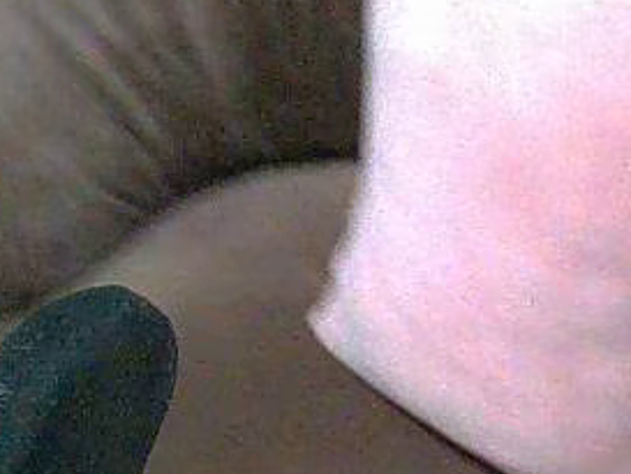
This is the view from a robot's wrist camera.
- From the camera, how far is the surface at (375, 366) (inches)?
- About 23.0 inches.
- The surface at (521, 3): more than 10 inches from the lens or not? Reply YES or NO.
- YES.
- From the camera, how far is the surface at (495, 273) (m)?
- About 0.474 metres.
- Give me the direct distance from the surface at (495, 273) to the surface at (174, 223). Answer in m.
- About 0.407 metres.
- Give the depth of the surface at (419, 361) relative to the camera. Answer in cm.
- About 54.5 centimetres.
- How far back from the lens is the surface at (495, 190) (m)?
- About 0.456 metres.
